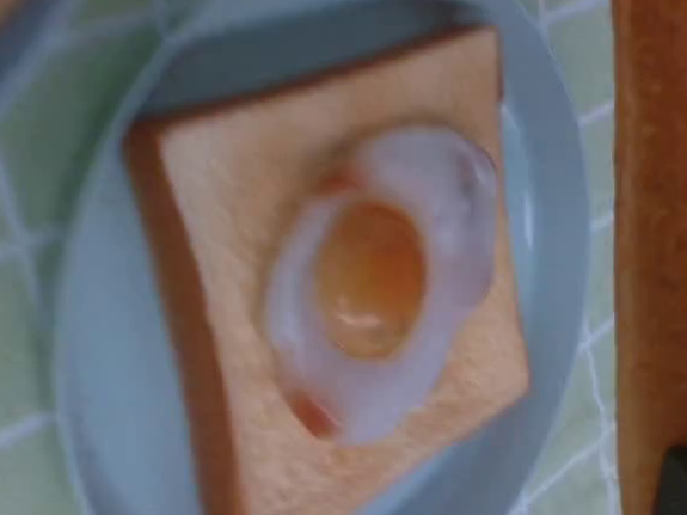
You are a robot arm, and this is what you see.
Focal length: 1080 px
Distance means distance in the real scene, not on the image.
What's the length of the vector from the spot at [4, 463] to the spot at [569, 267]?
22.0 cm
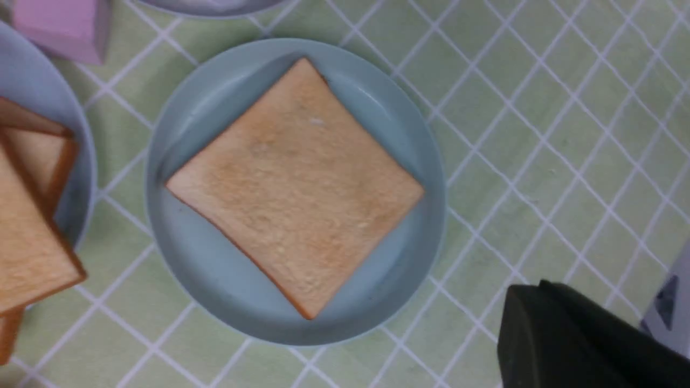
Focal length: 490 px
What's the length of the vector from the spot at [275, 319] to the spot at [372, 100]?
16.5 cm
